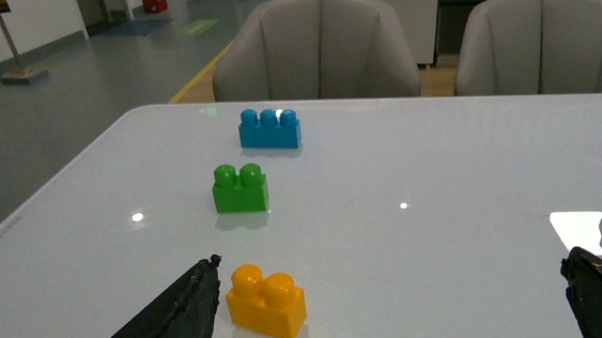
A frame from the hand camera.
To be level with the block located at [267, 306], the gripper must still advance 0.18 m.
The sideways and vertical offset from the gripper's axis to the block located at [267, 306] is 0.07 m to the left and 0.22 m down.
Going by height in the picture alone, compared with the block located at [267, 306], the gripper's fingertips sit higher.
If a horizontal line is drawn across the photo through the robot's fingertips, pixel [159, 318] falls below it.
